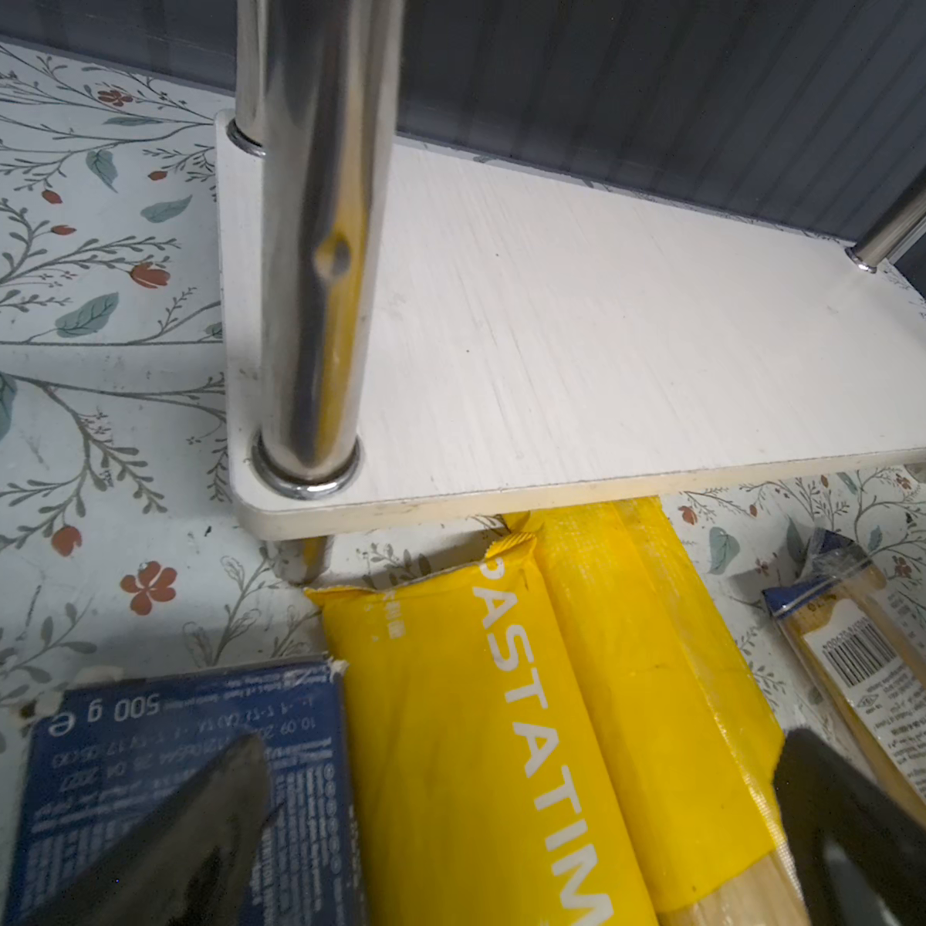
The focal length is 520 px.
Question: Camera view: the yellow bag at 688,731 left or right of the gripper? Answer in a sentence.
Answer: To line up with the yellow bag at 688,731, the gripper must shift right.

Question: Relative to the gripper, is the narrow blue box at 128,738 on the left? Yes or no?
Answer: Yes

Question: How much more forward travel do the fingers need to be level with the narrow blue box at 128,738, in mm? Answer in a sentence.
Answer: The gripper's remaining advance to be level with the narrow blue box at 128,738 is 23 mm.

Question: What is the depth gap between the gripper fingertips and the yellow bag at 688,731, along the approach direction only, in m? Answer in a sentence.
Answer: The approach-axis offset between the TCP and the yellow bag at 688,731 is 0.067 m.

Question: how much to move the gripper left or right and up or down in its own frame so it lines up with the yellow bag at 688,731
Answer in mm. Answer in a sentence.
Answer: It's 62 mm to the right and 82 mm down in the gripper's frame.

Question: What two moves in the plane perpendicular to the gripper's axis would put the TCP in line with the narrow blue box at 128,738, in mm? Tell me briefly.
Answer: You'd move 97 mm to the left and 26 mm down.

